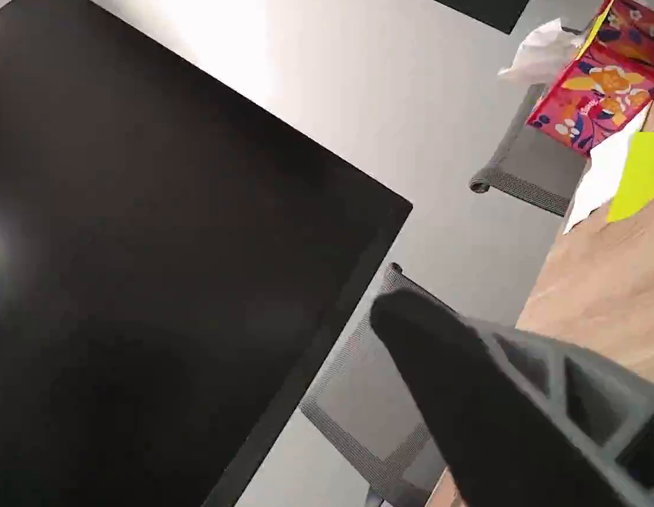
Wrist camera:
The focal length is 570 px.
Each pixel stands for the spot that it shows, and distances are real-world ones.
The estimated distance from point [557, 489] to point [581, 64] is 882 mm.
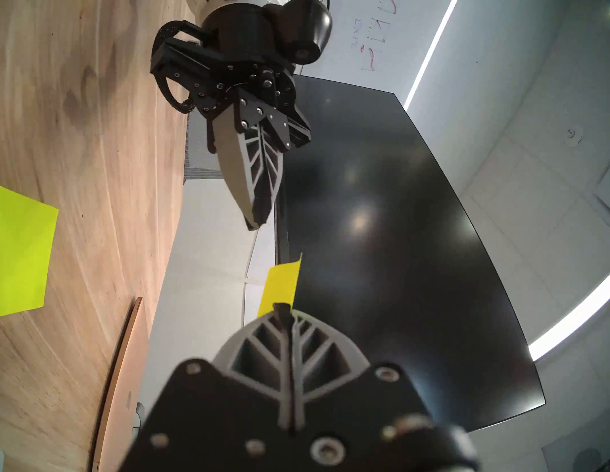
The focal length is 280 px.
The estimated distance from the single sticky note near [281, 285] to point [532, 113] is 2772 mm.
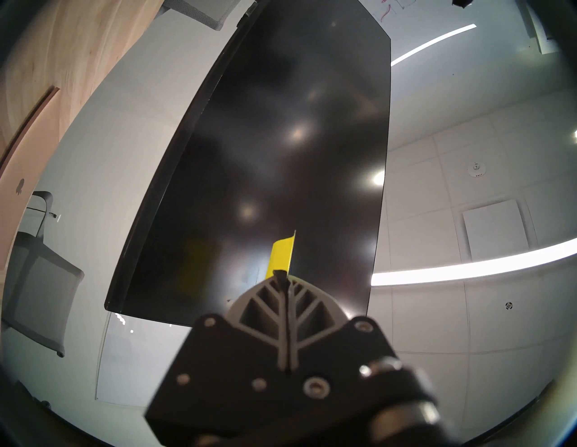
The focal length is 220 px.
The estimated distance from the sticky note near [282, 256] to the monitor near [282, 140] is 177 mm.
